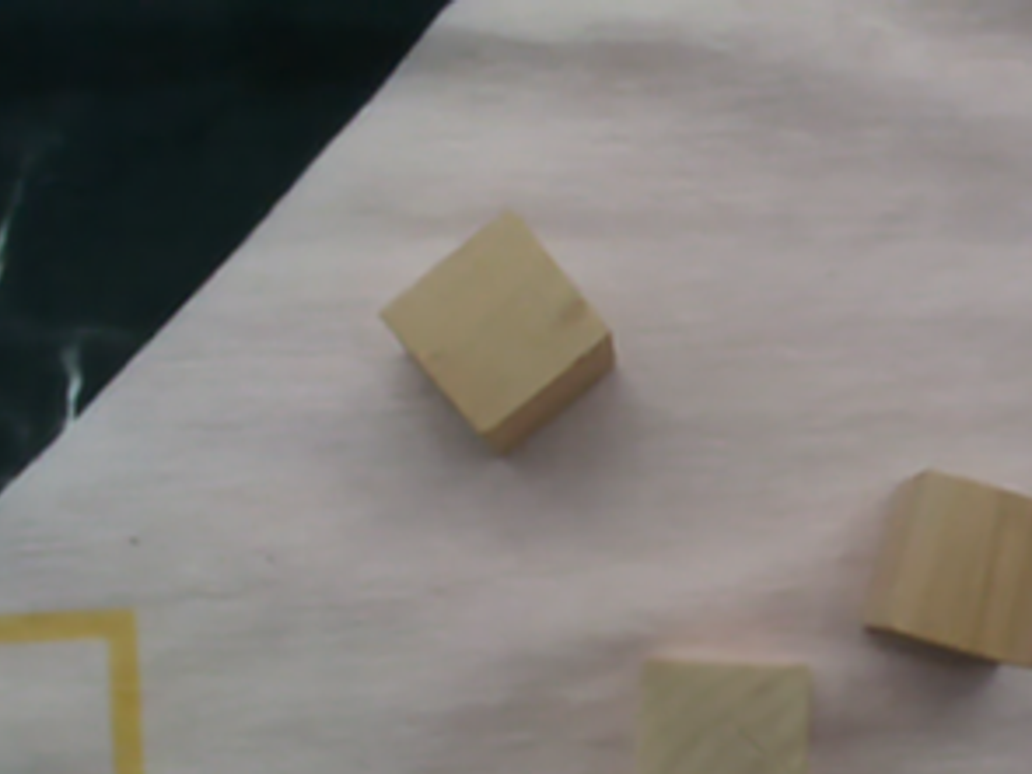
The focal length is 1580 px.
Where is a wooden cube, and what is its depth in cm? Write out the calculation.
Pixel: (722, 712)
Opposite edges: (637, 744), (805, 749)
Span in pixels = sqrt((805 - 637)^2 + (749 - 744)^2) = 168 px
Actual span ≈ 3.0 cm
Distance = focal length * actual span / span in pixels = 1580 * 3.0 / 168 = 28.2 cm
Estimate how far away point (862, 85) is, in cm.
31.1
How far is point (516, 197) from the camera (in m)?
0.308
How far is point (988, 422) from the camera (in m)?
0.311
